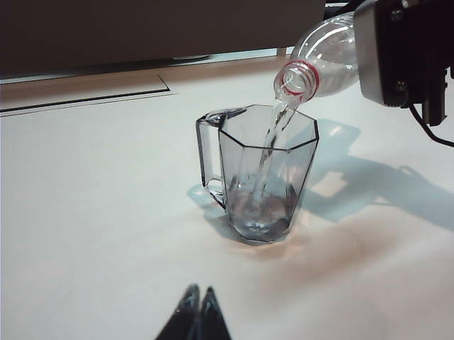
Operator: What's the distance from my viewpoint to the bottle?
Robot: 25.9 cm.
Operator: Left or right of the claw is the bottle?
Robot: Right.
